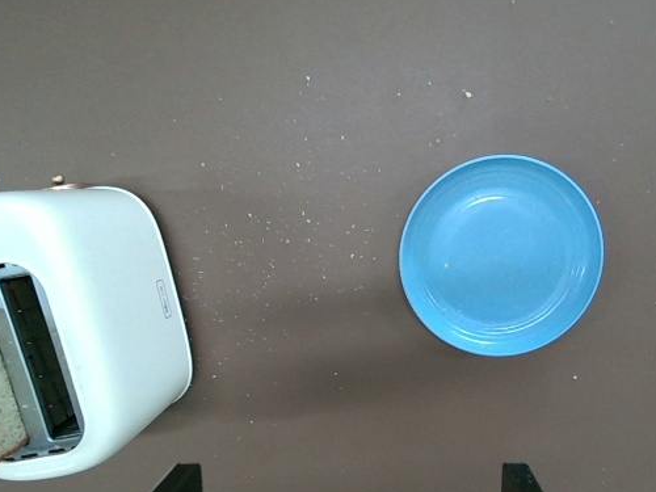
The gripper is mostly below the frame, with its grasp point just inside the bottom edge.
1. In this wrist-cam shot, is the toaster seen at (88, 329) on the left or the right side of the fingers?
left
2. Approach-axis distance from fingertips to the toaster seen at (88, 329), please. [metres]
0.212
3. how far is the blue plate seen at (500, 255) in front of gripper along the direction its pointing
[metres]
0.354
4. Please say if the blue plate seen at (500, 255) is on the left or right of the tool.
right
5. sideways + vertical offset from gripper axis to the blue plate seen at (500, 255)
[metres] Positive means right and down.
(0.125, -0.059)
